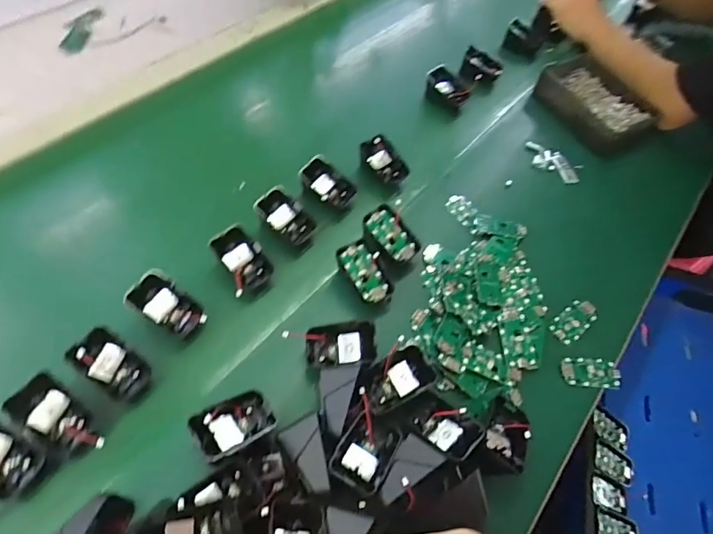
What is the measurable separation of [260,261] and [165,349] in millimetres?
131

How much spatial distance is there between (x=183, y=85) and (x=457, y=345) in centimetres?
54.2

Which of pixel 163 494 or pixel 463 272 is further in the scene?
pixel 463 272

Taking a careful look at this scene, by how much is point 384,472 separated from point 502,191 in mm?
407

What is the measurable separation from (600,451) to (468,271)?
0.367 metres

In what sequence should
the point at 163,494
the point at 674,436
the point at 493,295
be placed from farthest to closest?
the point at 674,436 > the point at 493,295 > the point at 163,494

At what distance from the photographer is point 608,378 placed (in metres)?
0.496

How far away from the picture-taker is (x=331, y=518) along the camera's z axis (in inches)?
14.42

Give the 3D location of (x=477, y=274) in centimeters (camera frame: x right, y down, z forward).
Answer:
(13.8, 0.9, 52.9)

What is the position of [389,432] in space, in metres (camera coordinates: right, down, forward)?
(0.030, 0.152, 0.425)

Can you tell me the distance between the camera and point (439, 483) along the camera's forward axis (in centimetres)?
41.8

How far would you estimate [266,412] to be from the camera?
42.0 centimetres

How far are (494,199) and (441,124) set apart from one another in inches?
7.08

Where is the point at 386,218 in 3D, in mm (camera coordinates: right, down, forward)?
(35, -56, 536)

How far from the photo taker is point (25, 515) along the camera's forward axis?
0.383 meters

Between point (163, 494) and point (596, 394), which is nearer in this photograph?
point (163, 494)

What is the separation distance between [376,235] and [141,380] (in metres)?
0.281

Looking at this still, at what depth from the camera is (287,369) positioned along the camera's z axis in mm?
474

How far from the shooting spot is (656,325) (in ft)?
2.714

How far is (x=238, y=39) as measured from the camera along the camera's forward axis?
2.597 feet

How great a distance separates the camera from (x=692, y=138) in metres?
0.723

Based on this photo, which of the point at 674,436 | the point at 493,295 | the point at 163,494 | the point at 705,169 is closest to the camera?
the point at 163,494

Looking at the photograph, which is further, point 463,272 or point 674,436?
point 674,436
